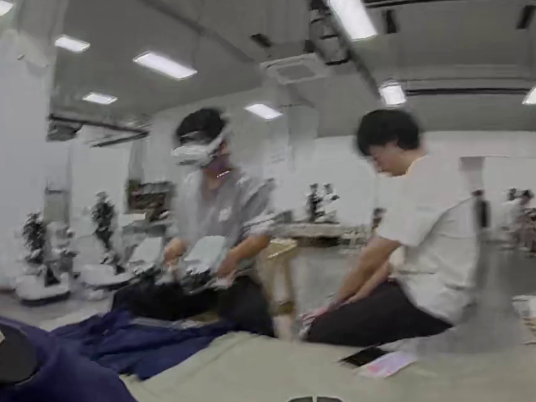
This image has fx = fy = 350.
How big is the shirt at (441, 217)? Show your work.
Physical size ≈ 44.9 cm
Edges: (410, 300), (459, 171)
Size in the image = √((459 − 410)² + (300 − 171)²) = 138 px
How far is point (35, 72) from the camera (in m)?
3.21
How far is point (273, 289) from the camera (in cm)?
148.9
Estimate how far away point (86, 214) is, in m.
3.68
